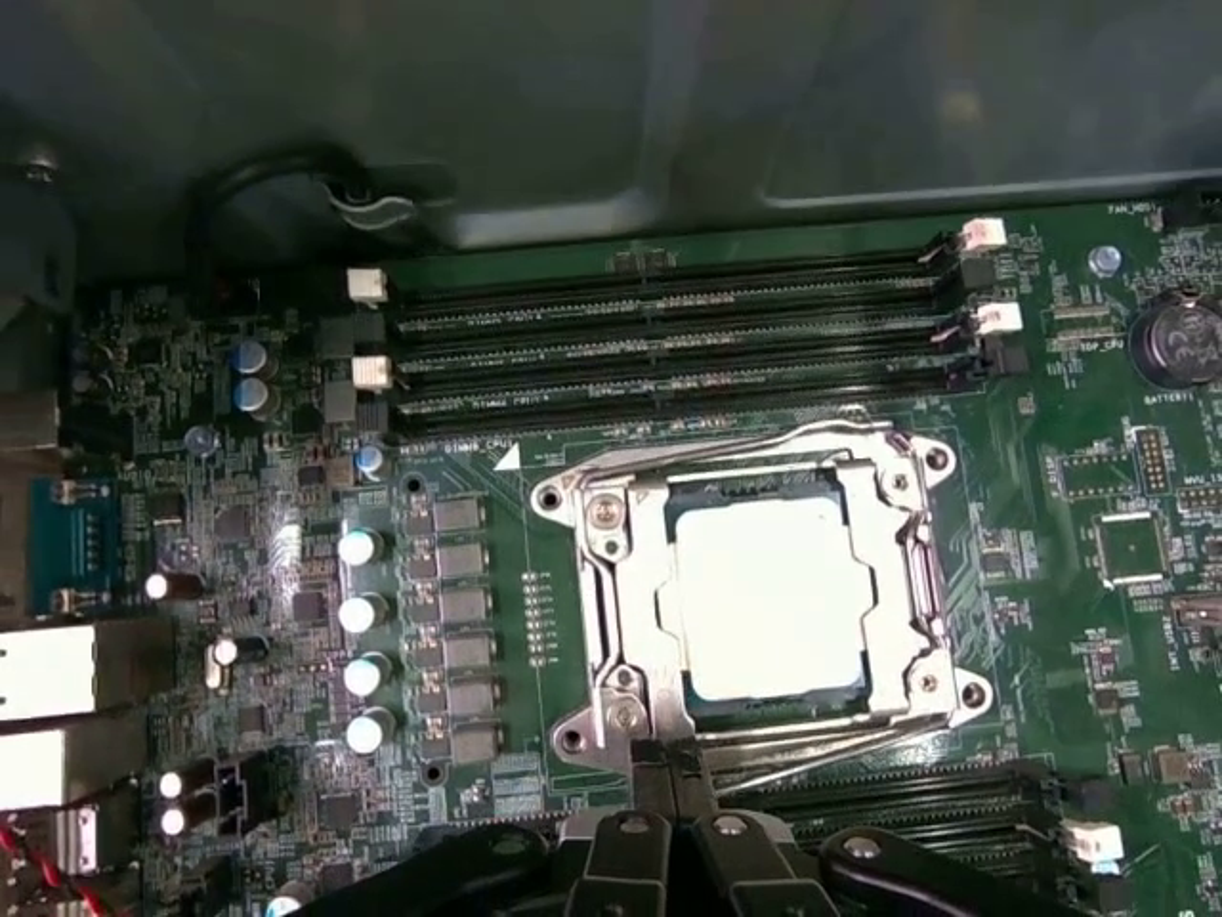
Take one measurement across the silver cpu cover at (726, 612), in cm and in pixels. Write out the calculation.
Real size ~ 8.2 cm
Opposite edges: (586, 632), (940, 584)
Size in pixels = sqrt((940 - 586)**2 + (632 - 584)**2) = 357 px
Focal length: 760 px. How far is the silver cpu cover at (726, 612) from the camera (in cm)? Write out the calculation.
Depth = focal length * real size / size in pixels = 760 * 8.2 / 357 = 17.5 cm
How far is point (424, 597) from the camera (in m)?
0.17
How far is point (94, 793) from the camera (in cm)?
15.5
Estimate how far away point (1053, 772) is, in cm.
16.6
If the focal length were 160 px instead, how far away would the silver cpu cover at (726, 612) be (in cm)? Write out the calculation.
Depth = focal length * real size / size in pixels = 160 * 8.2 / 357 = 3.7 cm
